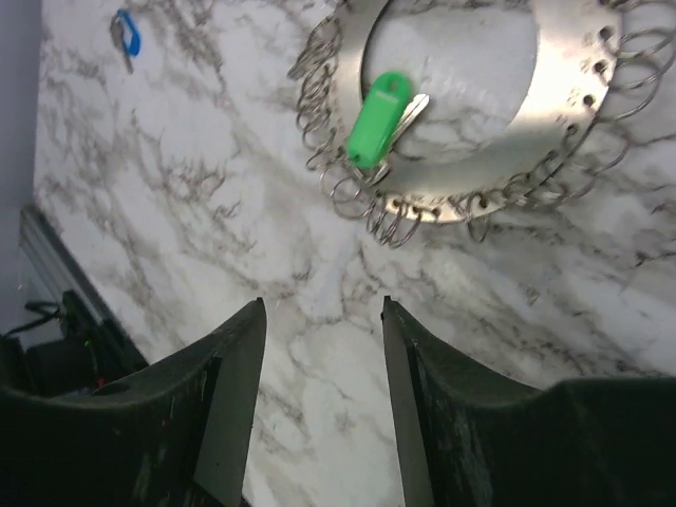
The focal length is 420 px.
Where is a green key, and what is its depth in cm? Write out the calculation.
Pixel: (391, 94)
Edge pixels: (358, 167), (399, 74)
Apparent span = sqrt((399 - 358)^2 + (167 - 74)^2) = 102 px
Real span: about 4.8 cm
Depth = focal length * real span / apparent span = 420 * 4.8 / 102 = 19.8 cm
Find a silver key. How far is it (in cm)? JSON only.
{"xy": [116, 25], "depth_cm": 37.5}
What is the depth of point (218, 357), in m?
0.094
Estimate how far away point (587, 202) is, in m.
0.161
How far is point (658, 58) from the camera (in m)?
0.143
